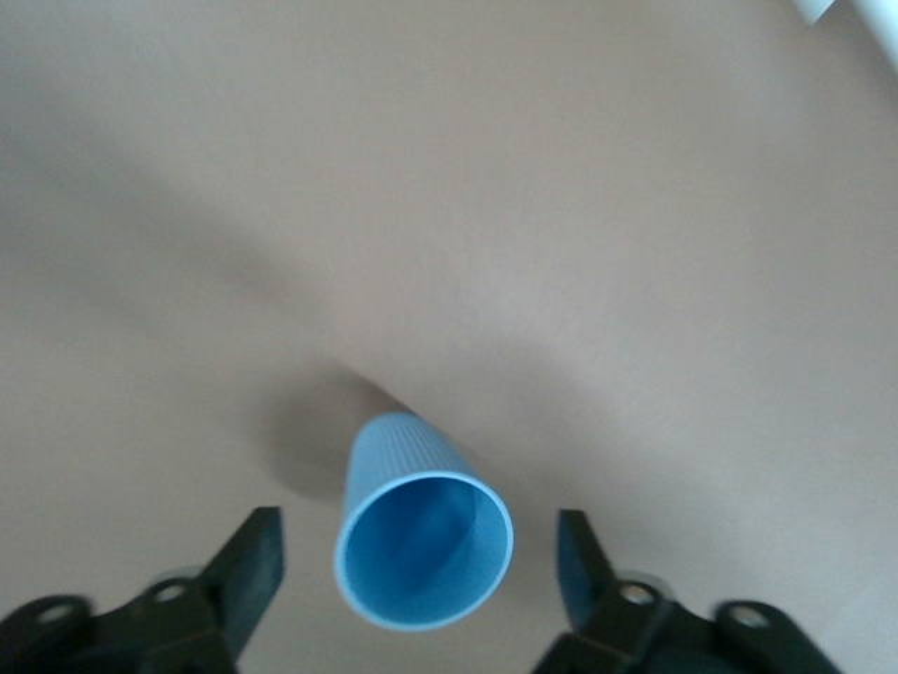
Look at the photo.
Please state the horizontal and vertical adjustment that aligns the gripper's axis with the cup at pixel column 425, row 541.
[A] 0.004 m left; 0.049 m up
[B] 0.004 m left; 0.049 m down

[B] 0.004 m left; 0.049 m down

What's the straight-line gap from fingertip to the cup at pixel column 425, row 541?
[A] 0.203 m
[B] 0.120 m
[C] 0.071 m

[B] 0.120 m

